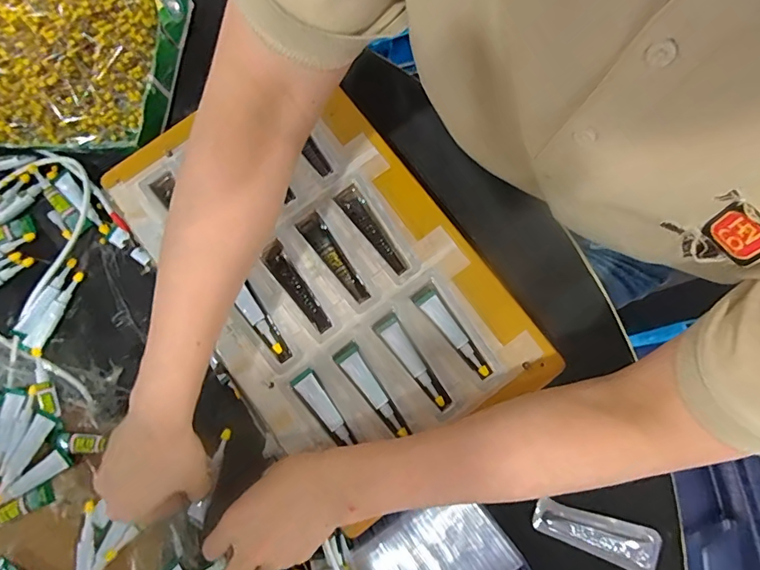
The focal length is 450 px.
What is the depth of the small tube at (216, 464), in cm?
38.9
